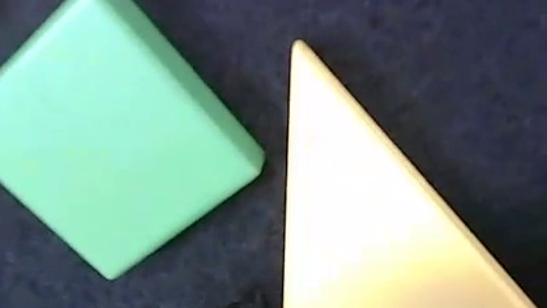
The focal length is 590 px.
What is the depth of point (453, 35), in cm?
9.0
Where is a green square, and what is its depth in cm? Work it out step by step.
Position in the image: (98, 129)
Edges: (35, 213), (185, 63)
Size in the image = √((185 - 35)² + (213 - 63)²) = 212 px
True size ≈ 3.6 cm
Distance = focal length × true size / size in the image = 590 × 3.6 / 212 = 10.0 cm
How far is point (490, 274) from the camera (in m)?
0.105
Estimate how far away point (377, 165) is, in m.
0.097
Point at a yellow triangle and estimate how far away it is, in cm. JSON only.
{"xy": [385, 304], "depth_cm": 11.0}
